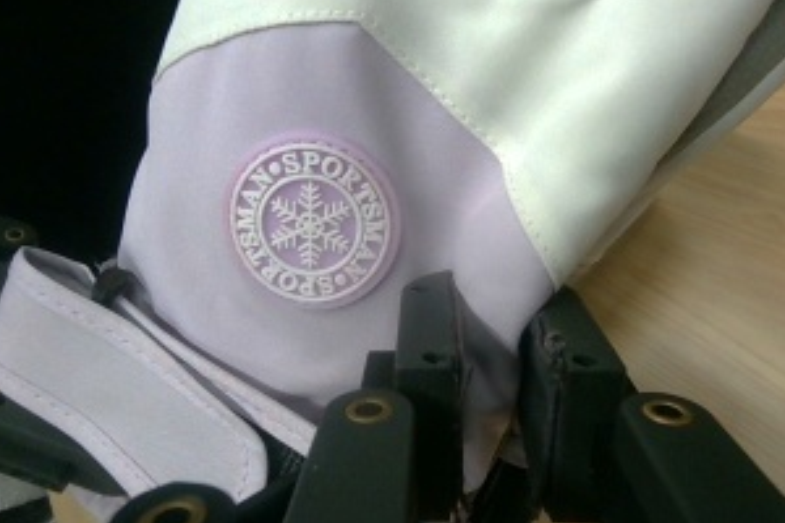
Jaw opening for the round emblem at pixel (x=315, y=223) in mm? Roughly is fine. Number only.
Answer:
29
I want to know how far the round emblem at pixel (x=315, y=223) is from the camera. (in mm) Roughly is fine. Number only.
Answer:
97
